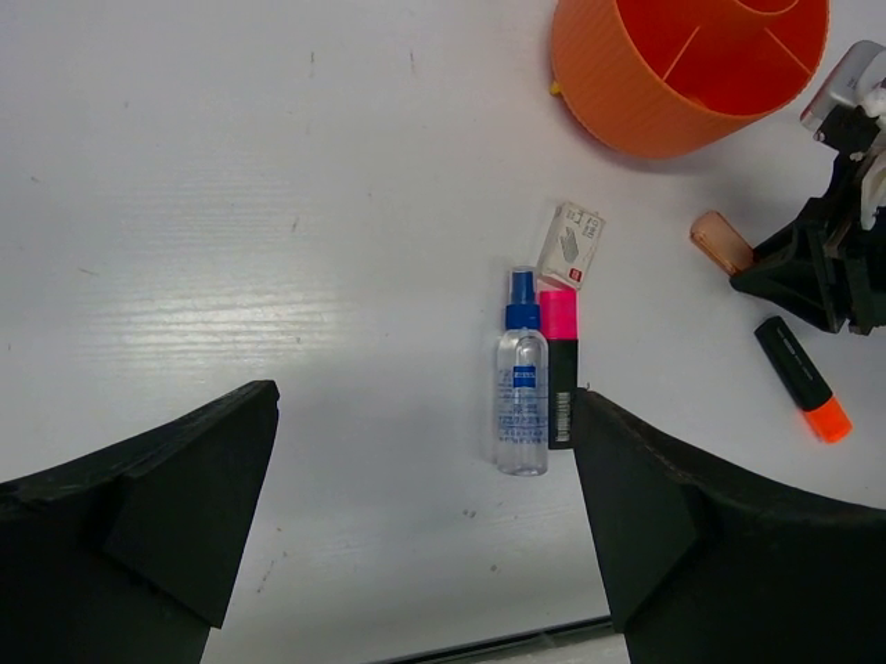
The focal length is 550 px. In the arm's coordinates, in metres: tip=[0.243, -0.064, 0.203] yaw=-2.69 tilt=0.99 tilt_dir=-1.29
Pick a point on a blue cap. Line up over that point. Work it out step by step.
Blue cap: pixel (523, 311)
Spot straight below the gripper: (352, 390)
Error right in the picture ≈ 0.102 m
Error up in the picture ≈ 0.050 m
Picture right, in the arm's axes = (cos(yaw), sin(yaw)) = (cos(-2.69), sin(-2.69)) = (-0.900, -0.436)
Picture up, in the arm's axes = (-sin(yaw), cos(yaw)) = (0.436, -0.900)
Move = error right × picture right + error up × picture up = 0.102 × (-0.900, -0.436) + 0.050 × (0.436, -0.900) = (-0.070, -0.089) m
Goal = tip + move = (0.243, -0.064) + (-0.070, -0.089) = (0.173, -0.153) m
Length of the move = √((-0.070)² + (-0.089)²) = 0.113 m
Lined up to begin with (within 0.02 m)? 0.113 ≥ 0.02, so no
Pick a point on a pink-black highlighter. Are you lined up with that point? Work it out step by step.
Pink-black highlighter: pixel (558, 303)
Spot straight below the gripper: (352, 390)
Error right in the picture ≈ 0.130 m
Error up in the picture ≈ 0.057 m
Picture right, in the arm's axes = (cos(yaw), sin(yaw)) = (cos(-2.69), sin(-2.69)) = (-0.900, -0.436)
Picture up, in the arm's axes = (-sin(yaw), cos(yaw)) = (0.436, -0.900)
Move = error right × picture right + error up × picture up = 0.130 × (-0.900, -0.436) + 0.057 × (0.436, -0.900) = (-0.092, -0.108) m
Goal = tip + move = (0.243, -0.064) + (-0.092, -0.108) = (0.151, -0.172) m
Length of the move = √((-0.092)² + (-0.108)²) = 0.142 m
Lined up (within 0.02 m)? 0.142 ≥ 0.02, so no
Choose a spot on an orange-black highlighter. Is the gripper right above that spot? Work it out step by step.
Orange-black highlighter: pixel (823, 411)
Spot straight below the gripper: (352, 390)
Error right in the picture ≈ 0.350 m
Error up in the picture ≈ -0.013 m
Picture right, in the arm's axes = (cos(yaw), sin(yaw)) = (cos(-2.69), sin(-2.69)) = (-0.900, -0.436)
Picture up, in the arm's axes = (-sin(yaw), cos(yaw)) = (0.436, -0.900)
Move = error right × picture right + error up × picture up = 0.350 × (-0.900, -0.436) + (-0.013) × (0.436, -0.900) = (-0.321, -0.141) m
Goal = tip + move = (0.243, -0.064) + (-0.321, -0.141) = (-0.078, -0.205) m
Length of the move = √((-0.321)² + (-0.141)²) = 0.351 m
Lined up (within 0.02 m)? 0.351 ≥ 0.02, so no
